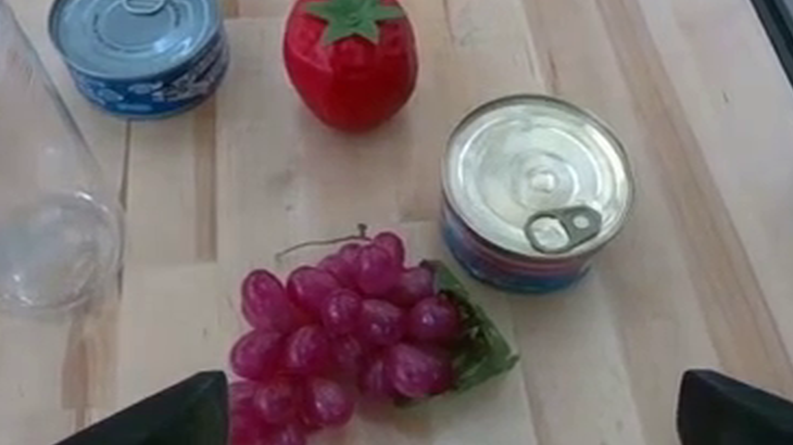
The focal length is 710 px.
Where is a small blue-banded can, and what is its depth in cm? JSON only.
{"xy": [135, 9], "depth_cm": 35.5}
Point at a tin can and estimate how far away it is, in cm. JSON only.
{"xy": [535, 166], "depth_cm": 31.2}
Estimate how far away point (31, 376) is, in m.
0.299
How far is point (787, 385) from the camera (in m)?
0.311
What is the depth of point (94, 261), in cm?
31.2
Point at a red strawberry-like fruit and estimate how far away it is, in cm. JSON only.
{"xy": [348, 40], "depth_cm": 31.6}
